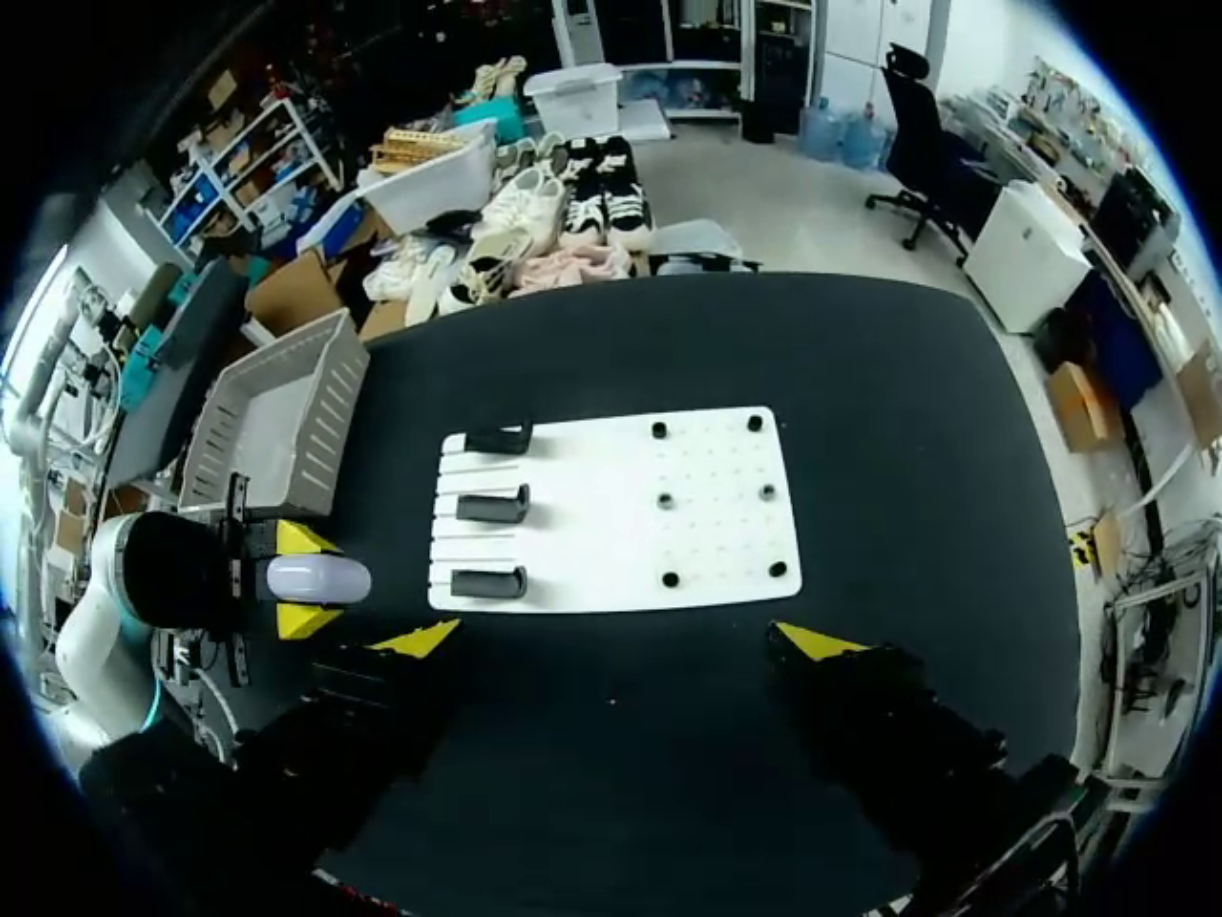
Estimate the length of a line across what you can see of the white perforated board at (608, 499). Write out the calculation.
True size ≈ 15.7 cm
Edges: (602, 420), (617, 610)
Size in the image = √((617 - 602)² + (610 - 420)²) = 191 px
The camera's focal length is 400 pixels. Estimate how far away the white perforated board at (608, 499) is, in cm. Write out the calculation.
Distance = focal length · true size / size in the image = 400 · 15.7 / 191 = 32.9 cm
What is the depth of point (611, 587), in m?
0.29
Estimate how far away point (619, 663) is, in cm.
27.8
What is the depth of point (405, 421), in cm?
38.4
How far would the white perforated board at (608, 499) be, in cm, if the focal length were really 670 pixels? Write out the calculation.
Distance = focal length · true size / size in the image = 670 · 15.7 / 191 = 55.1 cm
